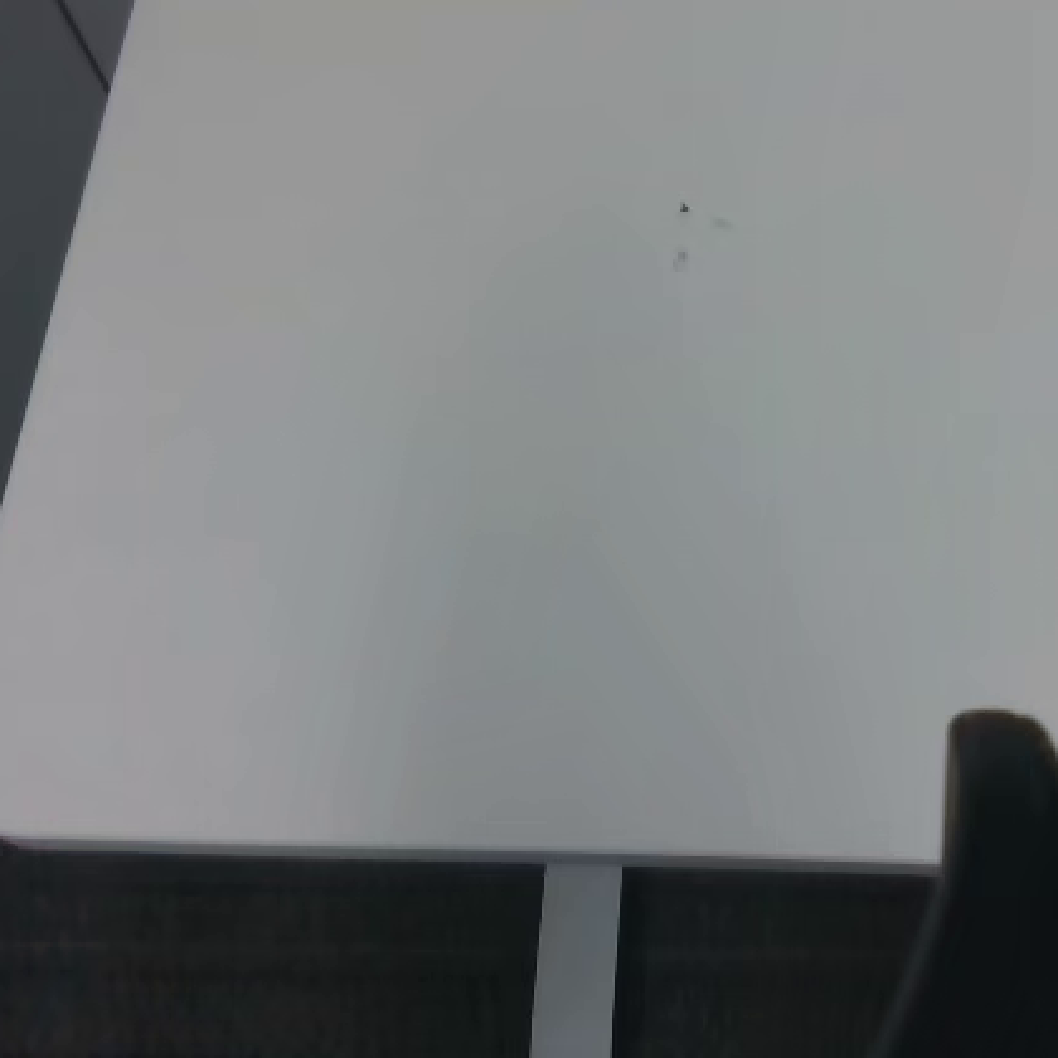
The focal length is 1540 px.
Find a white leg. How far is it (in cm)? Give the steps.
Location: (580, 961)
Edge pixels: (538, 958), (616, 964)
Size in pixels = sqrt((616 - 538)^2 + (964 - 958)^2) = 78 px
True size ≈ 6.2 cm
Distance from the camera = focal length * true size / size in pixels = 1540 * 6.2 / 78 = 122.4 cm
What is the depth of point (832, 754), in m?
0.463
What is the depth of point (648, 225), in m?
0.553
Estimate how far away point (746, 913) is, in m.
1.257
